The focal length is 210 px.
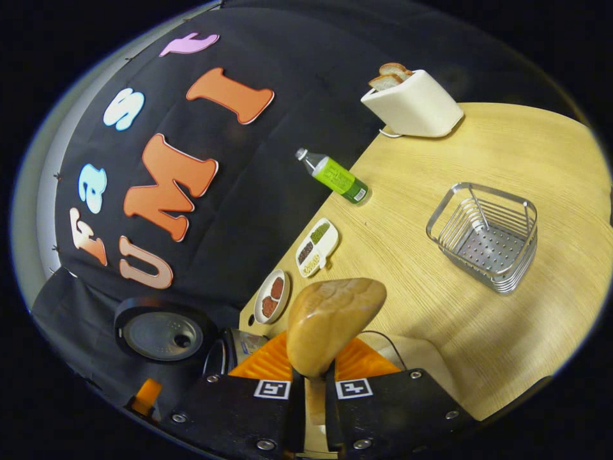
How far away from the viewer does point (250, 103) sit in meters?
0.516

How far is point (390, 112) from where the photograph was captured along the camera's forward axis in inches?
14.46

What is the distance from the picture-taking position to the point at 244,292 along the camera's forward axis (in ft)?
2.774

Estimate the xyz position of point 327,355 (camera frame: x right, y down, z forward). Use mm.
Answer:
(9, 64, 76)

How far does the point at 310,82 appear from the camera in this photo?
50.8cm

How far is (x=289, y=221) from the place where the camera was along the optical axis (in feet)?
2.408

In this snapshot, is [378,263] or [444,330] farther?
[378,263]

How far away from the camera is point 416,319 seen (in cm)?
21.9

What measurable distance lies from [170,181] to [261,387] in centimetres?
73.4

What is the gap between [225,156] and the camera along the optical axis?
586 millimetres

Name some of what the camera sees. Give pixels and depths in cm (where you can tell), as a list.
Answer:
- wire chopstick holder (488, 233)
- wooden table (475, 160): 23.8 cm
- green bottle (334, 177): 42.5 cm
- small plate (272, 295): 60.5 cm
- white toaster (411, 102): 27.3 cm
- wooden spoon (334, 316): 7.2 cm

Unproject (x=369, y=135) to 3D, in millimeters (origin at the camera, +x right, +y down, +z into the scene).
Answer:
(219, -378, 626)

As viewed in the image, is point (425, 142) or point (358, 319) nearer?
point (358, 319)

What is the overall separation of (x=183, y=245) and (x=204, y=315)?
418mm

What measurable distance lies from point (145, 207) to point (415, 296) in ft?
2.788

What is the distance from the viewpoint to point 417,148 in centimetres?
39.3

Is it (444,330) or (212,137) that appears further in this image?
(212,137)

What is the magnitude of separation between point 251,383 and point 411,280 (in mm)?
269
